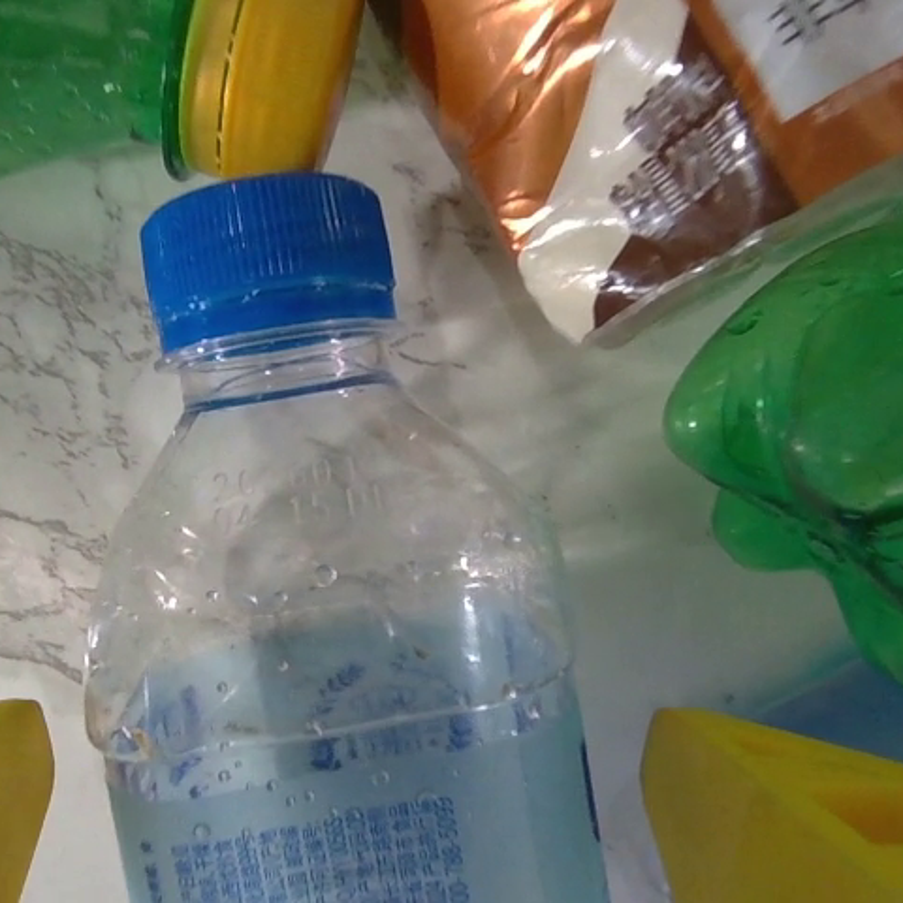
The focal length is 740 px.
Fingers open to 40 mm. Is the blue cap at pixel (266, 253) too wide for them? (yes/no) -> no
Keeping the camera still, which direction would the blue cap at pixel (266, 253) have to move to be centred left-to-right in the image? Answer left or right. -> right
